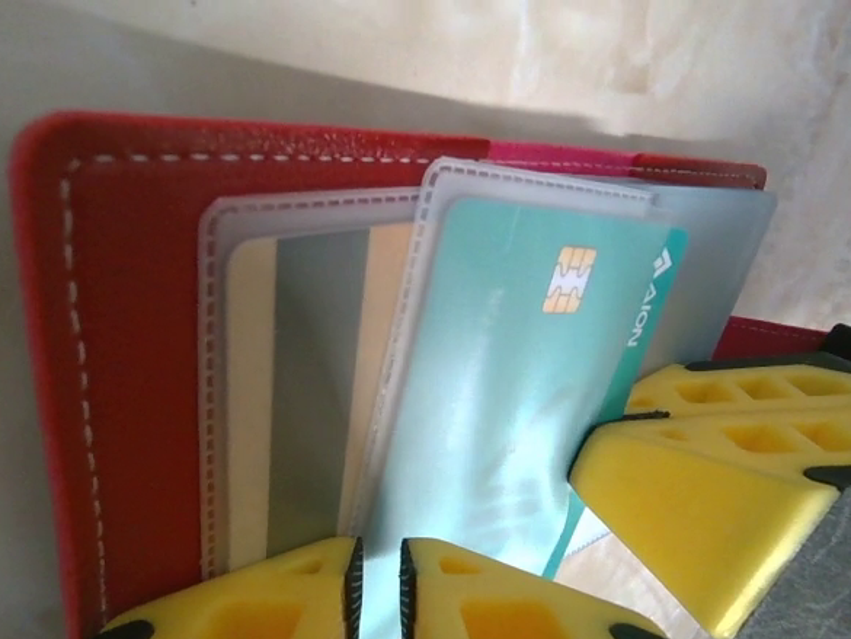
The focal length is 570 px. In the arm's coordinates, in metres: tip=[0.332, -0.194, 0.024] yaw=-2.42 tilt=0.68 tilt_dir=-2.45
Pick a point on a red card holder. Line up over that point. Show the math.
Red card holder: at (112, 189)
Where the gripper would land: (372, 555)
Error right in the picture ≈ -0.029 m
Error up in the picture ≈ 0.063 m
Picture right, in the arm's axes = (cos(yaw), sin(yaw)) = (cos(-2.42), sin(-2.42)) = (-0.751, -0.661)
Picture up, in the arm's axes = (-sin(yaw), cos(yaw)) = (0.661, -0.751)
Move = error right × picture right + error up × picture up = -0.029 × (-0.751, -0.661) + 0.063 × (0.661, -0.751) = (0.063, -0.028) m
Goal = tip + move = (0.332, -0.194) + (0.063, -0.028) = (0.395, -0.222) m
Length of the move = √(0.063² + (-0.028)²) = 0.069 m
Lined up to begin with (within 0.02 m)? 0.069 ≥ 0.02, so no
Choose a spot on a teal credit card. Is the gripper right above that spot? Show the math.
Teal credit card: at (520, 355)
Where the gripper would land: (372, 555)
Error right in the picture ≈ 0.027 m
Error up in the picture ≈ 0.031 m
Picture right, in the arm's axes = (cos(yaw), sin(yaw)) = (cos(-2.42), sin(-2.42)) = (-0.751, -0.661)
Picture up, in the arm's axes = (-sin(yaw), cos(yaw)) = (0.661, -0.751)
Move = error right × picture right + error up × picture up = 0.027 × (-0.751, -0.661) + 0.031 × (0.661, -0.751) = (0.000, -0.041) m
Goal = tip + move = (0.332, -0.194) + (0.000, -0.041) = (0.332, -0.235) m
Length of the move = √(0.000² + (-0.041)²) = 0.041 m
Lined up (within 0.02 m)? 0.041 ≥ 0.02, so no
